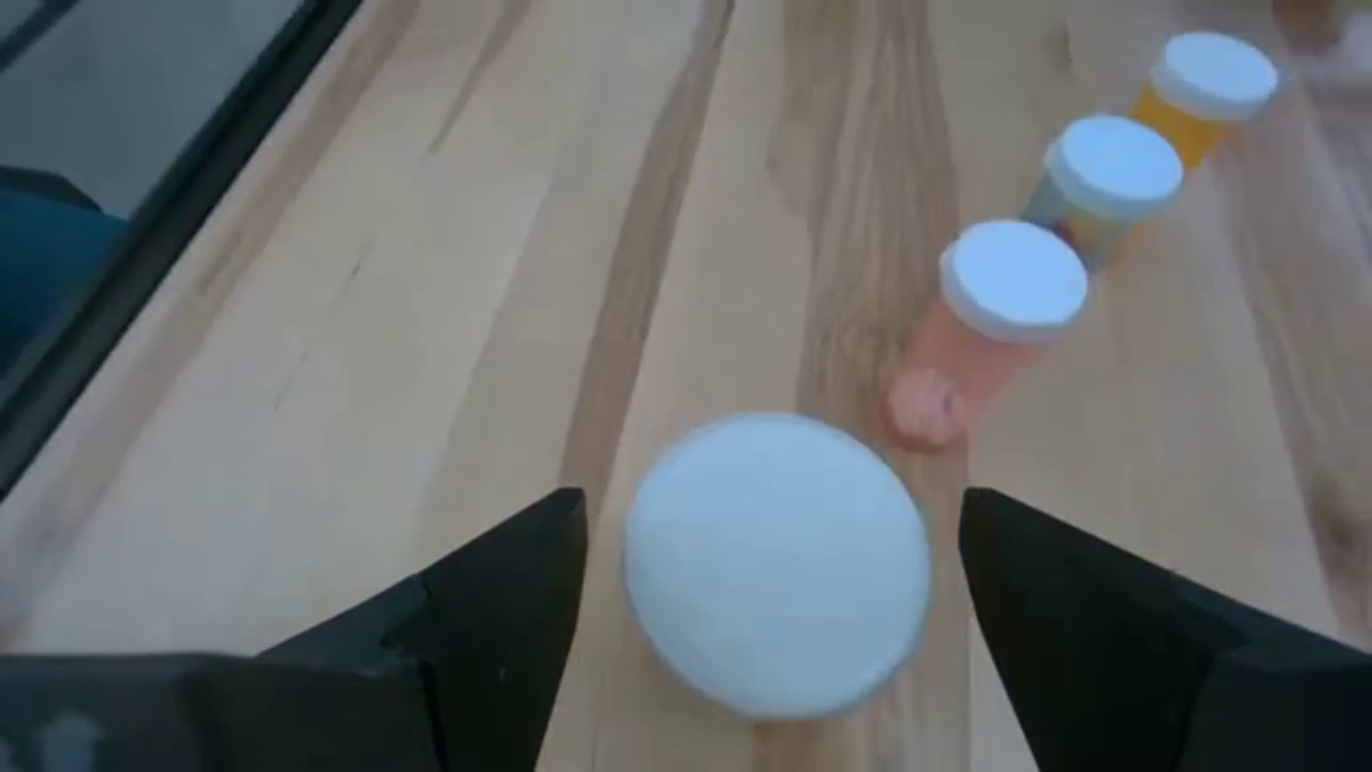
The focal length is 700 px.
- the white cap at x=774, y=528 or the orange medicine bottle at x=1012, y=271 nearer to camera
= white cap
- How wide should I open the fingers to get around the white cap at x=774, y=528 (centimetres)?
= 4.4
